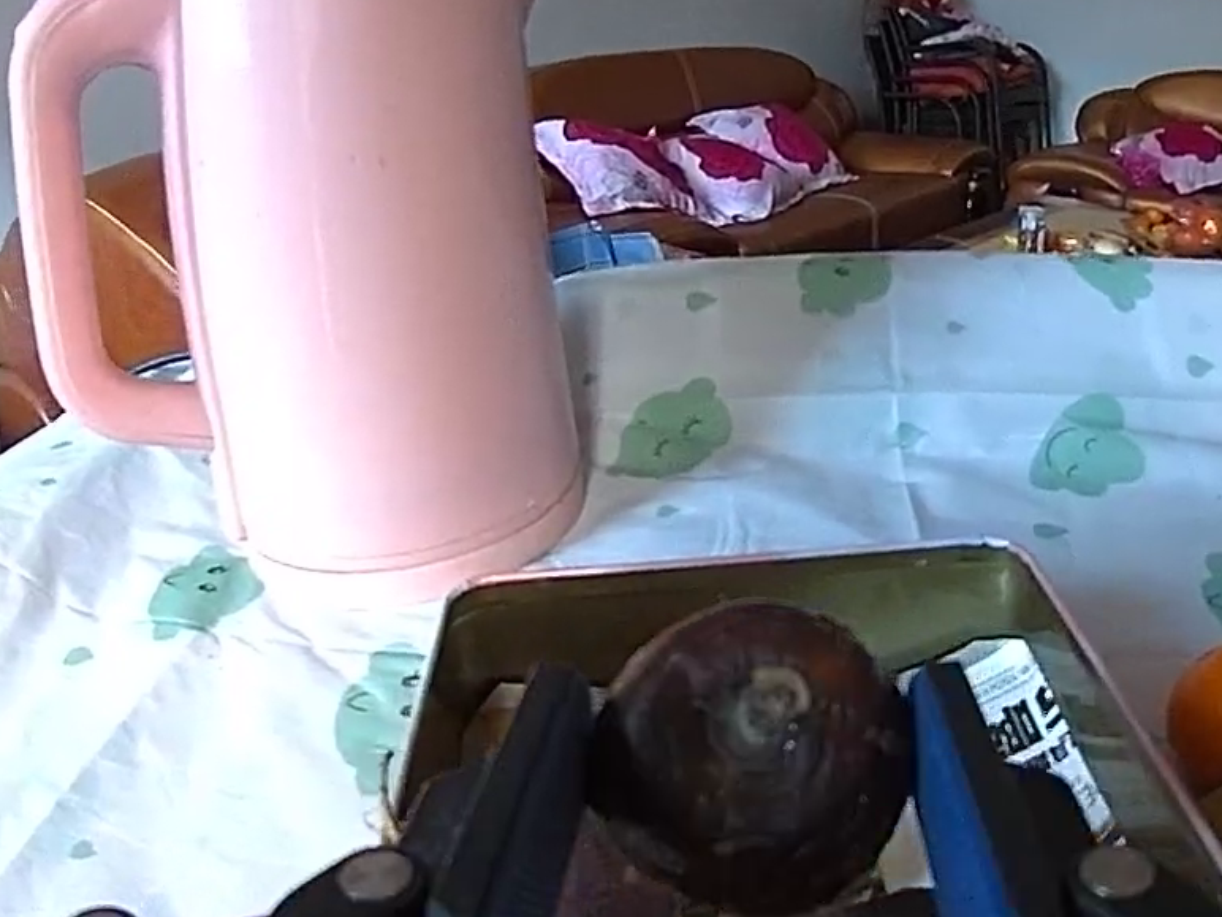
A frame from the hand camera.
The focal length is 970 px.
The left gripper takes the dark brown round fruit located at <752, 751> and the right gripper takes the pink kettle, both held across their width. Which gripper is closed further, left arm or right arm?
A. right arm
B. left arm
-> B. left arm
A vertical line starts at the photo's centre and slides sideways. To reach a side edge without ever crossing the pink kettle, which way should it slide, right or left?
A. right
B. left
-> A. right
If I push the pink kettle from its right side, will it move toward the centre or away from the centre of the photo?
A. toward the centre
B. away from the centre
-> B. away from the centre
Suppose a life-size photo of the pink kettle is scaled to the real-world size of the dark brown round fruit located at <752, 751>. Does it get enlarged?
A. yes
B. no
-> B. no
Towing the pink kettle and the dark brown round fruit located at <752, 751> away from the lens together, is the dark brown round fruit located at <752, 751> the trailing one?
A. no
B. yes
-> B. yes
